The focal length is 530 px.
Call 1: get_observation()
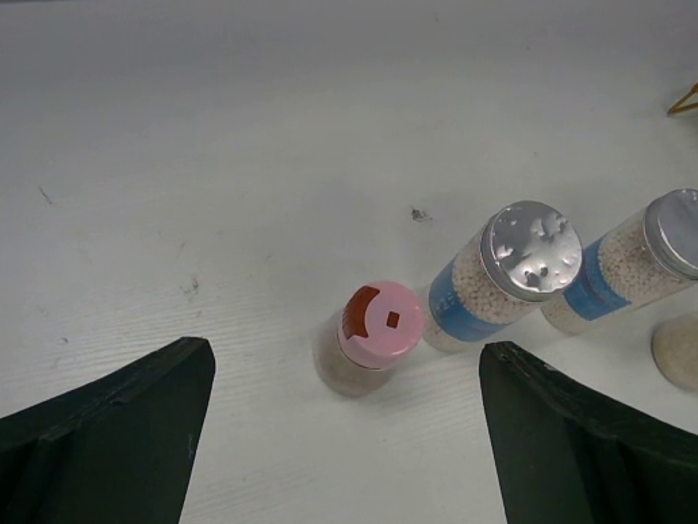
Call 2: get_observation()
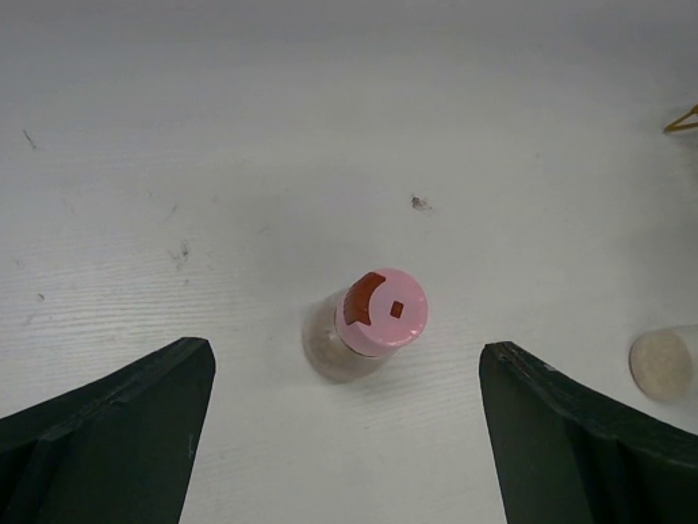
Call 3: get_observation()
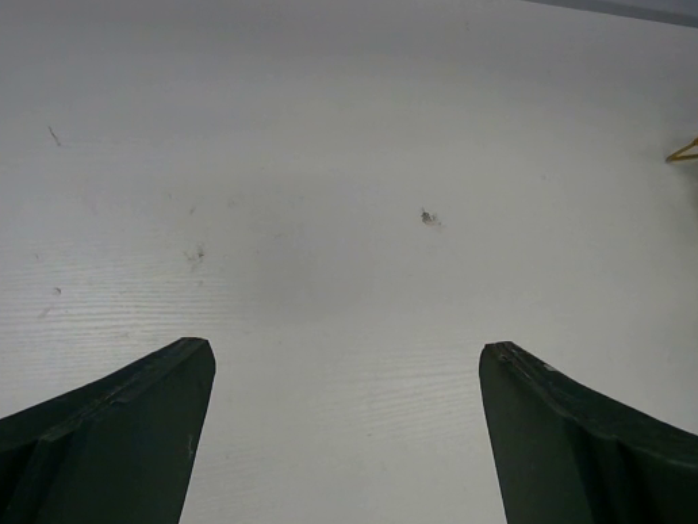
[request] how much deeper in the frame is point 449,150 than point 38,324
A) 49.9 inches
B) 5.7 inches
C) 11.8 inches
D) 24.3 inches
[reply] B
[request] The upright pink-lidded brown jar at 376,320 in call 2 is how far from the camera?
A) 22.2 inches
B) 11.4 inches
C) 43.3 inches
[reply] B
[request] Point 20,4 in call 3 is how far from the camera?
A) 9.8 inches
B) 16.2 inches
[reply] B
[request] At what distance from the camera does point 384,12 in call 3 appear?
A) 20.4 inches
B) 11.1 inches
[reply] A
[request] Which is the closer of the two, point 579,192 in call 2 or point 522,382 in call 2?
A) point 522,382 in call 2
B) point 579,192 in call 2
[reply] A
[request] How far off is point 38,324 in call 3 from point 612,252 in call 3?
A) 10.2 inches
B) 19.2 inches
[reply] B
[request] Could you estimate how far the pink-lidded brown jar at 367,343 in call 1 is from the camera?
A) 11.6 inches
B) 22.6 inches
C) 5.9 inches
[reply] A
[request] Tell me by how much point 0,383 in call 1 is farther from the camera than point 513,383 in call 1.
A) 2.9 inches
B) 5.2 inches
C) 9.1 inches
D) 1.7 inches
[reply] C
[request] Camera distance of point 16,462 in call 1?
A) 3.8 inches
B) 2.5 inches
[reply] B
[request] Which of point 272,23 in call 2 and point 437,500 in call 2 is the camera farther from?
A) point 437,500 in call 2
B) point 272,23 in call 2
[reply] B
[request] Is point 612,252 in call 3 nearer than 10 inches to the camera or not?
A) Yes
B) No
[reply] B
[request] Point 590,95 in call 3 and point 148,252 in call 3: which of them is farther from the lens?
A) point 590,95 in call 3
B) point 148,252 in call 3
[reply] A
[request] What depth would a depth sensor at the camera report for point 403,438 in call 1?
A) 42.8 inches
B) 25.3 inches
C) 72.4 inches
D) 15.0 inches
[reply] D
